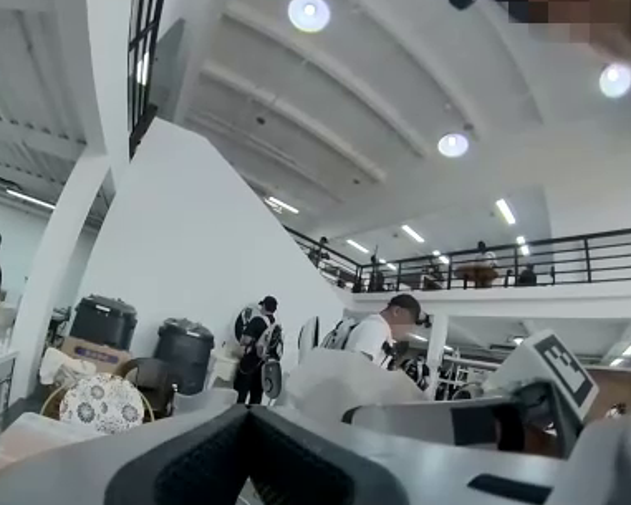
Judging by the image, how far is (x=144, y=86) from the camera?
7.606 feet

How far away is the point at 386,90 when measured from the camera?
16.576ft

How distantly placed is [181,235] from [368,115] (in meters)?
5.01

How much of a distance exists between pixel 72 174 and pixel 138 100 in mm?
1488

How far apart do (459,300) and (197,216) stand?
474.6 cm

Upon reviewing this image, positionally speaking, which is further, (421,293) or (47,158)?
(421,293)

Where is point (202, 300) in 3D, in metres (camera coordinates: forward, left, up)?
(2.893, 1.406, -0.600)

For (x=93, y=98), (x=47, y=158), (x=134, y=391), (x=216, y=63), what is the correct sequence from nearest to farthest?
(x=134, y=391) < (x=93, y=98) < (x=47, y=158) < (x=216, y=63)

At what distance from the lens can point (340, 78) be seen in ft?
15.60

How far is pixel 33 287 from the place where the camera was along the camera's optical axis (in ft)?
3.75

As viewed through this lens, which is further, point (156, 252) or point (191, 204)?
point (191, 204)

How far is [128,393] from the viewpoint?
84.8 centimetres

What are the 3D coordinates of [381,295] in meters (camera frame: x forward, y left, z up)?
(5.766, -1.514, -0.945)

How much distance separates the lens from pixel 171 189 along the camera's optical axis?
2855 mm

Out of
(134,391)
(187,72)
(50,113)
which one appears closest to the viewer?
(134,391)

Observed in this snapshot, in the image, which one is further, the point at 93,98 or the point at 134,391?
the point at 93,98

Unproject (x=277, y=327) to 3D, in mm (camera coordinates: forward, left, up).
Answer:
(2549, 381, -786)

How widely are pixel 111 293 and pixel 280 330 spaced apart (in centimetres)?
202.0

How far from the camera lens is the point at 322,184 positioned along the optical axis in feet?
24.86

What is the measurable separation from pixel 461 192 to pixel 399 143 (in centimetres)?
186.8

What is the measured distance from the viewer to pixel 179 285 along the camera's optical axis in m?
2.73

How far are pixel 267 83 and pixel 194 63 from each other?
1.71 meters

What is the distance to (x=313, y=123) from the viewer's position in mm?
5937
